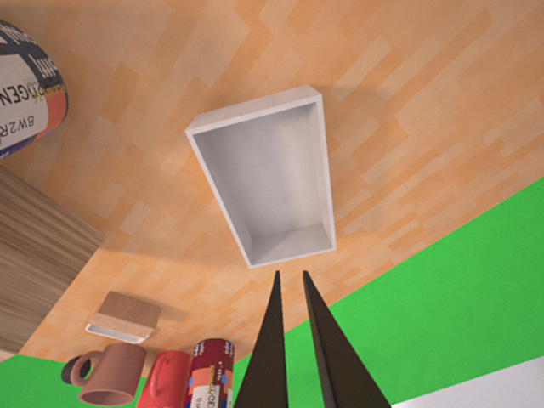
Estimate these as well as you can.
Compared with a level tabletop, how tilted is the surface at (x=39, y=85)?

around 85°

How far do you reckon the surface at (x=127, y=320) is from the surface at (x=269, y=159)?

around 28.3 cm

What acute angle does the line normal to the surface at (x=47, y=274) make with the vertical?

around 90°

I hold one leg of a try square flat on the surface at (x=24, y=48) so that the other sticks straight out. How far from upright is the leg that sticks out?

around 84°

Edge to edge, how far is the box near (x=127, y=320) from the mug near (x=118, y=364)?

around 9.6 cm

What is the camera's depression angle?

around 55°

